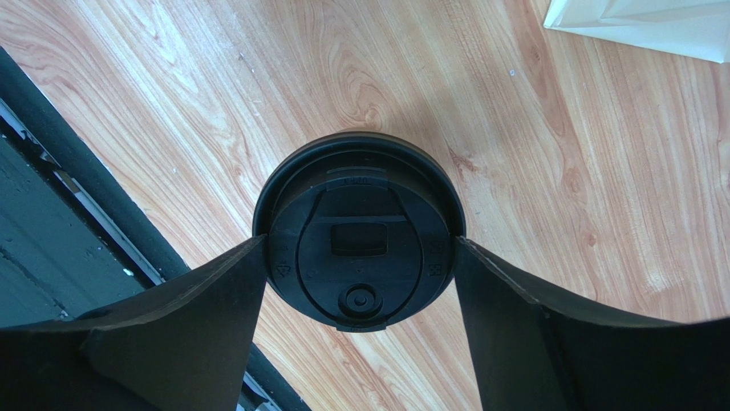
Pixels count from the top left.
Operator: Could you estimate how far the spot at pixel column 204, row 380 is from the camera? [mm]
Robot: Estimated at 90 mm.
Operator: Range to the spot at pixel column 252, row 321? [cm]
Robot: 12.9 cm or so.
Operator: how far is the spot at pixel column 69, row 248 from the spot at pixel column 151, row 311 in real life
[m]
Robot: approx 0.243 m
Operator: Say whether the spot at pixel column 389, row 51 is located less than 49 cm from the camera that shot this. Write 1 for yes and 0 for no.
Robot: 1
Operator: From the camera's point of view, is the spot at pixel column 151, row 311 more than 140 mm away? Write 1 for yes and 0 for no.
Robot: 0
